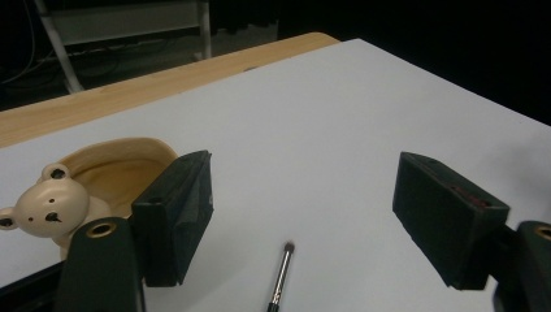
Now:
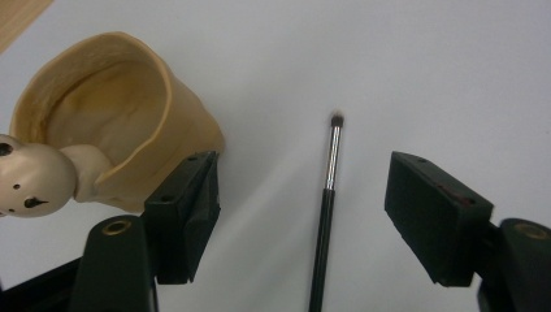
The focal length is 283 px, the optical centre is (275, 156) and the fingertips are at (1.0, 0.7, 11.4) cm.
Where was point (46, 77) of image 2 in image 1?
[89, 151]
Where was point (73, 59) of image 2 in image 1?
[115, 146]
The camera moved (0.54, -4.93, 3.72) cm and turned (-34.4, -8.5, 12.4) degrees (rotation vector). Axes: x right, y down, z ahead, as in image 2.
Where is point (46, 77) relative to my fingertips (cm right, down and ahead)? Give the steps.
In image 1: (89, 151)
Lens distortion: small
With the camera's turn undone = (89, 151) rotated by (34.4, 8.5, -12.4) degrees = (105, 10)
Parallax in y = 10 − 77 = -67 px
Pixels from centre = 10 − 156 = -146 px
Depth = (focal length × move down − pixels from centre × move ahead) ÷ parallax = (283 × (-4.93) − (-146) × 3.72) ÷ (-67) = (-1395.19 − (-543.12)) ÷ (-67) = -852.07 ÷ (-67) = 12.7 cm
Right of the camera = (x − centre x) × depth ÷ focal length = (46 − 275) × 12.7 ÷ 283 = -10.3 cm
Down from the camera = (y − centre y) × depth ÷ focal length = (77 − 156) × 12.7 ÷ 283 = -3.5 cm
Offset = (right, down, depth) − fingertips = (-10.3, -3.5, 12.7) − (1.0, 0.7, 11.4) = (-11.3, -4.2, 1.3) cm
Would the fingertips close on that exact spot? no
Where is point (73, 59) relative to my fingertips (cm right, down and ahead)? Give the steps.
In image 1: (115, 146)
Lens distortion: small
With the camera's turn undone = (115, 146) rotated by (34.4, 8.5, -12.4) degrees = (126, -3)
Parallax in y = -3 − 59 = -62 px
Pixels from centre = -3 − 156 = -159 px
Depth = (focal length × move down − pixels from centre × move ahead) ÷ parallax = (283 × (-4.93) − (-159) × 3.72) ÷ (-62) = (-1395.19 − (-591.48)) ÷ (-62) = -803.71 ÷ (-62) = 13.0 cm
Right of the camera = (x − centre x) × depth ÷ focal length = (73 − 275) × 13.0 ÷ 283 = -9.3 cm
Down from the camera = (y − centre y) × depth ÷ focal length = (59 − 156) × 13.0 ÷ 283 = -4.5 cm
Offset = (right, down, depth) − fingertips = (-9.3, -4.5, 13.0) − (1.0, 0.7, 11.4) = (-10.3, -5.2, 1.6) cm
Would the fingertips close on that exact spot? no
